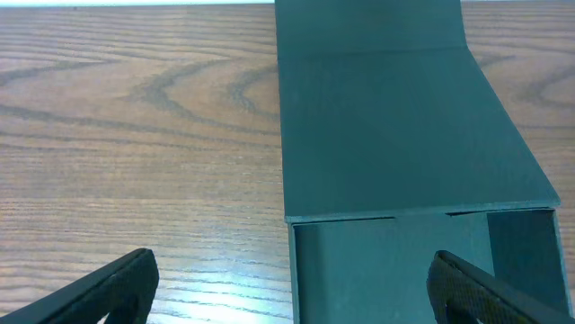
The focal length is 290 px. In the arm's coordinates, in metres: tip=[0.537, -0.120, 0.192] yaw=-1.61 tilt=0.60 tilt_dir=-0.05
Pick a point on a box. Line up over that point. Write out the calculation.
Box: pixel (416, 180)
Where the gripper would land: (286, 231)
Error right in the picture ≈ 0.098 m
Error up in the picture ≈ 0.039 m
Picture right, in the arm's axes = (cos(yaw), sin(yaw)) = (cos(-1.61), sin(-1.61)) = (-0.039, -0.999)
Picture up, in the arm's axes = (-sin(yaw), cos(yaw)) = (0.999, -0.039)
Move = error right × picture right + error up × picture up = 0.098 × (-0.039, -0.999) + 0.039 × (0.999, -0.039) = (0.035, -0.099) m
Target = tip + move = (0.537, -0.120) + (0.035, -0.099) = (0.572, -0.219) m
Distance to move = √(0.035² + (-0.099)²) = 0.105 m
Lined up before moving (within 0.02 m)? 0.105 ≥ 0.02, so no
